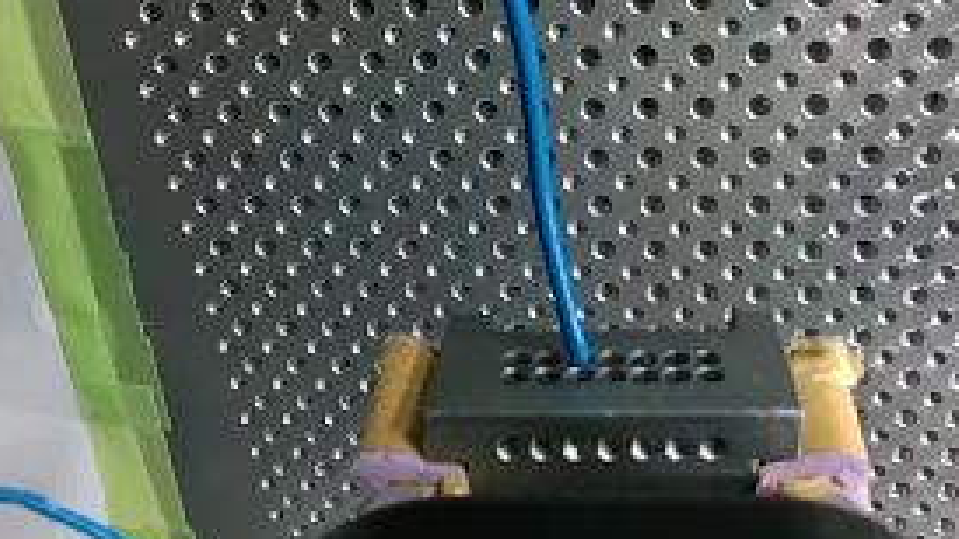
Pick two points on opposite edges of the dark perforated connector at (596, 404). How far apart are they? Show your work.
Actual size ≈ 4.1 cm
Edge pixels: (421, 404), (799, 404)
Apparent size = 799 - 421 = 378 px
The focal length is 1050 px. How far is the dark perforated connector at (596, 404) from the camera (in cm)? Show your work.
Distance from the camera = focal length · actual size / apparent size = 1050 · 4.1 / 378 = 11.4 cm
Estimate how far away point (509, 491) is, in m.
0.117
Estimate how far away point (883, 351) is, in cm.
42.6
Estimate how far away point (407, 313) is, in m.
0.441
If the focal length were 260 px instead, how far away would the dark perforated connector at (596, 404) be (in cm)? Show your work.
Distance from the camera = focal length · actual size / apparent size = 260 · 4.1 / 378 = 2.8 cm
